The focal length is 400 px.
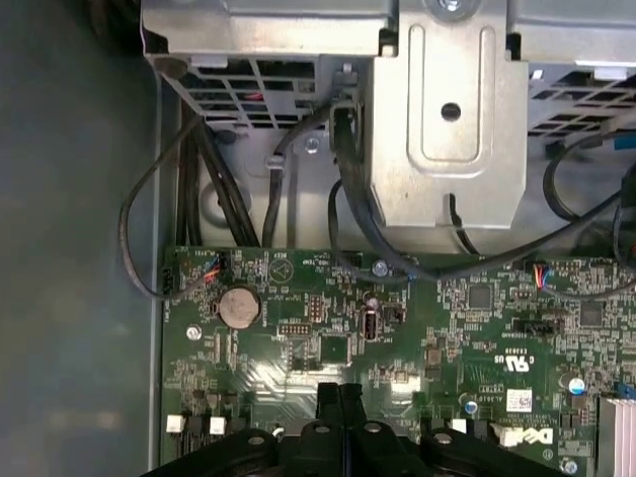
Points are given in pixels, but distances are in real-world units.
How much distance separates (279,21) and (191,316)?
14.4cm

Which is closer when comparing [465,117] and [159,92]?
[465,117]

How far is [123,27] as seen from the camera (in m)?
0.143

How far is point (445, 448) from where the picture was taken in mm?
103

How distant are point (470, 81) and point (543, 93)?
48 mm

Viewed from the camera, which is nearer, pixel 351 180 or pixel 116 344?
pixel 351 180

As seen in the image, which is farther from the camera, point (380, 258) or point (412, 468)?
point (380, 258)

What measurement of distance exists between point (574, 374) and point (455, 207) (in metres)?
0.144

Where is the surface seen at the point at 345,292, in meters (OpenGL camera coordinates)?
(0.014, -0.027, -0.205)

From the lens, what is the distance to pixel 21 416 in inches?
4.31

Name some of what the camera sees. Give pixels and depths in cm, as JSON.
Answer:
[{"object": "drive cage", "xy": [450, 109], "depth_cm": 12.5}]

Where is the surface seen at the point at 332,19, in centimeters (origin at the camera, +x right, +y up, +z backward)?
(0.5, 6.9, -12.7)

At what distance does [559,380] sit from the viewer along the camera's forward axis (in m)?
0.204

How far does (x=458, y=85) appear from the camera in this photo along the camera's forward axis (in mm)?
124

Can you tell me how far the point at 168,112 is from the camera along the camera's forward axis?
202 mm

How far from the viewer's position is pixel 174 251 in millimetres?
205

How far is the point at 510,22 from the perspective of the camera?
0.416ft

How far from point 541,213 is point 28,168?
22.9 centimetres
